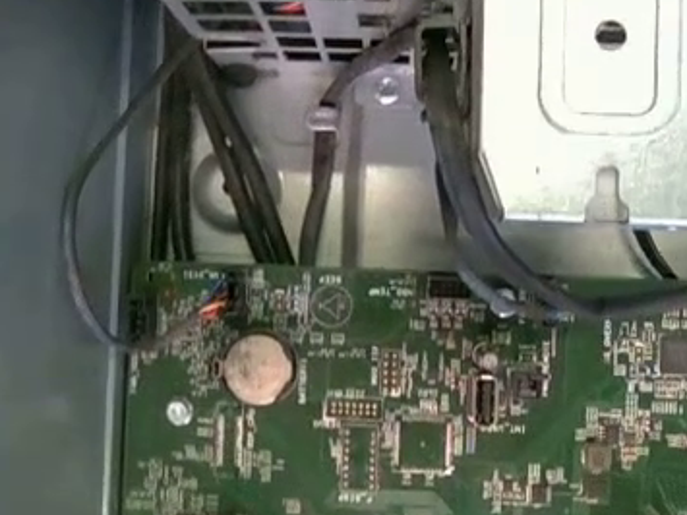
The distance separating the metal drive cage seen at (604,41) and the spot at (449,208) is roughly 0.046 metres.
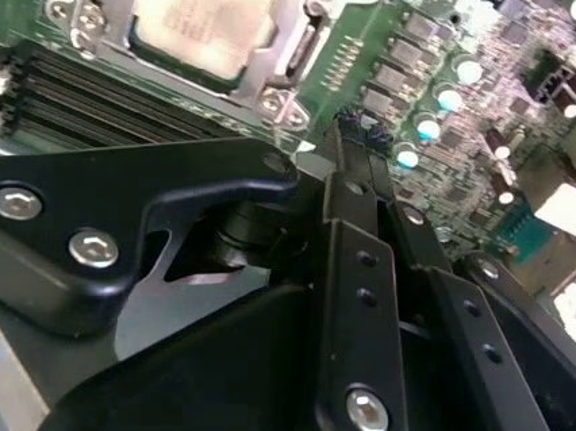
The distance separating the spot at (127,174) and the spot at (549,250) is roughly 0.184 metres.
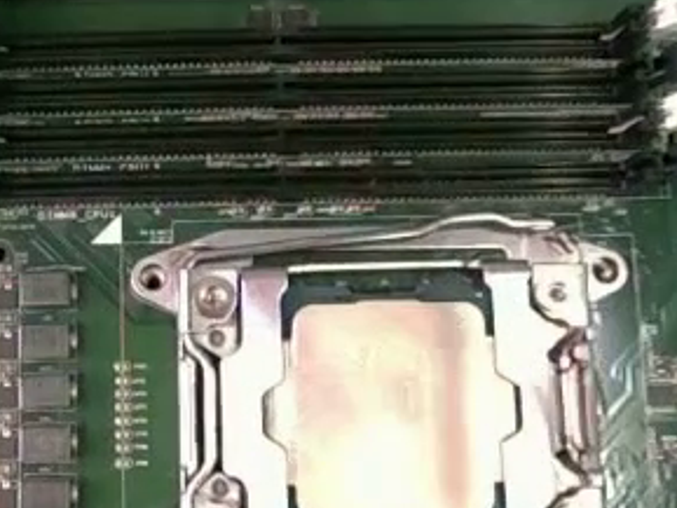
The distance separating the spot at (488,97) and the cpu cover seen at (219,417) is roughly 0.088 metres.
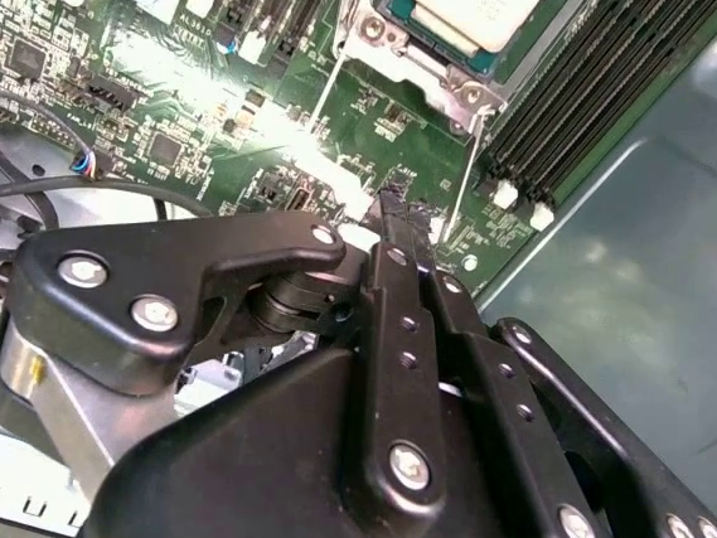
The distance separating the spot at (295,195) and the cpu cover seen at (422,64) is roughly 0.075 metres.
